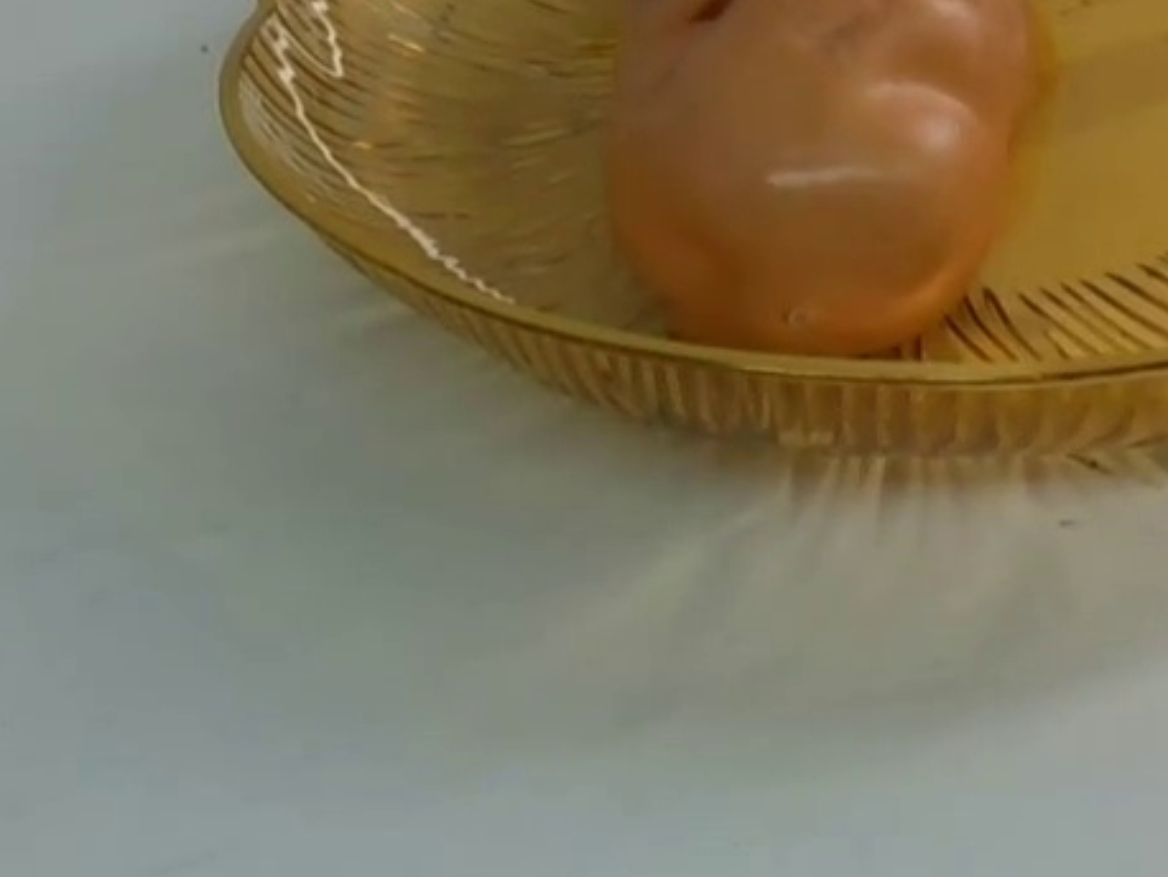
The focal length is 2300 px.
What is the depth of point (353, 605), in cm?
34.0
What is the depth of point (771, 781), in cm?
30.0
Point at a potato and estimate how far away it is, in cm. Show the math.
Position in the image: (822, 82)
Edge pixels: (623, 45), (1022, 114)
Apparent size = sqrt((1022 - 623)^2 + (114 - 45)^2) = 405 px
Physical size ≈ 5.5 cm
Distance from the camera = focal length * physical size / apparent size = 2300 * 5.5 / 405 = 31.2 cm
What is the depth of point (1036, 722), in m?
0.300
